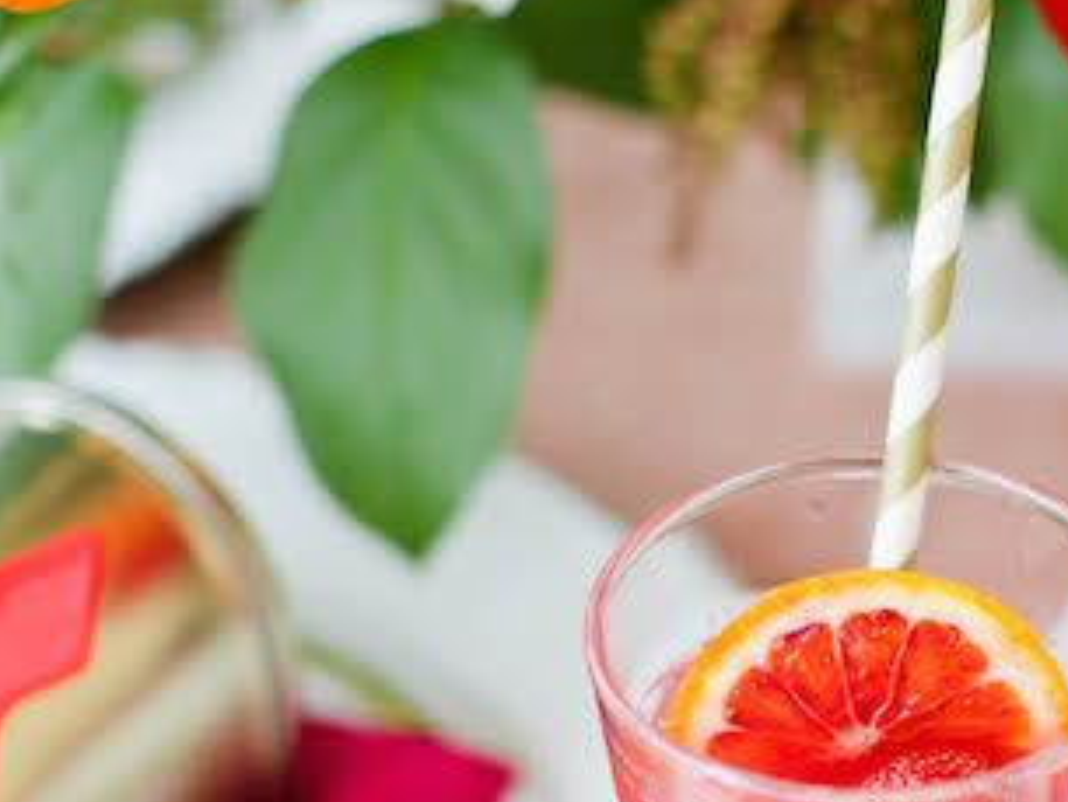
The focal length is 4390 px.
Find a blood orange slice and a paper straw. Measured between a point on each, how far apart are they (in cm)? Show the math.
Blood orange slice: pixel (873, 684), depth ≈ 56.7 cm
Paper straw: pixel (943, 180), depth ≈ 56.1 cm
Gap across the image ≈ 6.5 cm
Depth gap = 56.7 - 56.1 = 0.6 cm
Total distance = sqrt(gap across the image^2 + depth gap^2) = sqrt(6.5^2 + 0.6^2) = 6.5 cm
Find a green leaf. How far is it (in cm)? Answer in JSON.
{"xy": [404, 271], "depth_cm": 67.6}
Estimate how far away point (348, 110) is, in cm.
68.0
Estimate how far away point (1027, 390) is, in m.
0.818
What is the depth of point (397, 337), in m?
0.675
